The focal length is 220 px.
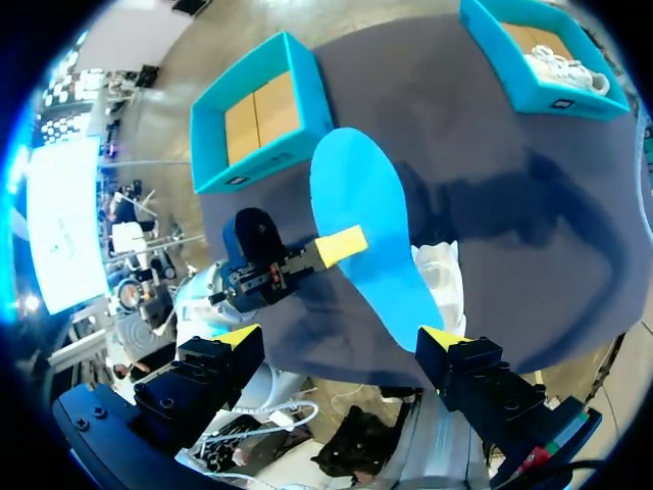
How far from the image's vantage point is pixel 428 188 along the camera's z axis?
383 mm

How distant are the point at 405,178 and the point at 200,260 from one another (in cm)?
242.6

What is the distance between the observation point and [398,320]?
8.23 inches

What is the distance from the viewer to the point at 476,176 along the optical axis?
13.28 inches

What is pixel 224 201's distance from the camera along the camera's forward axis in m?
0.610

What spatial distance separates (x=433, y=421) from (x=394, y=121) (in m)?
0.953

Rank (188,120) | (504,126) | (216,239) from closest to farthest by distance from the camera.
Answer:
(504,126) → (216,239) → (188,120)

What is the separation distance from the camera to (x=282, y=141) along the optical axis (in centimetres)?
33.2

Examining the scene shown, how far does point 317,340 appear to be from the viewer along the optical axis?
1.911ft

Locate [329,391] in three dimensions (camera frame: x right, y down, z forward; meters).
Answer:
(-0.111, 1.339, 1.736)

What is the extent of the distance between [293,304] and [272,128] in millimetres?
489

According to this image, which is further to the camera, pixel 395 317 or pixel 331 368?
pixel 331 368

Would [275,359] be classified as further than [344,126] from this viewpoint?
Yes

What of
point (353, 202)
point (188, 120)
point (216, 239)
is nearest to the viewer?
point (353, 202)

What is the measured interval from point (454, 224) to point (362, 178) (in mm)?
280

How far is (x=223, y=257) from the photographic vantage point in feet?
2.213

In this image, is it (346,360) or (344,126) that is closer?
(344,126)

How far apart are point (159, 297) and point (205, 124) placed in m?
2.178

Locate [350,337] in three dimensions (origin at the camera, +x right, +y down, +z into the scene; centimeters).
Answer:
(2.6, 22.6, 53.3)

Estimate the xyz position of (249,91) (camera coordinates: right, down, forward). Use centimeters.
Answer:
(-27.1, -47.4, 46.4)

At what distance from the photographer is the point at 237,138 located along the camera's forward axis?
0.531m

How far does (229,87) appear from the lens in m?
0.405

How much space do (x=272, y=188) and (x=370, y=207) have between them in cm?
41.4
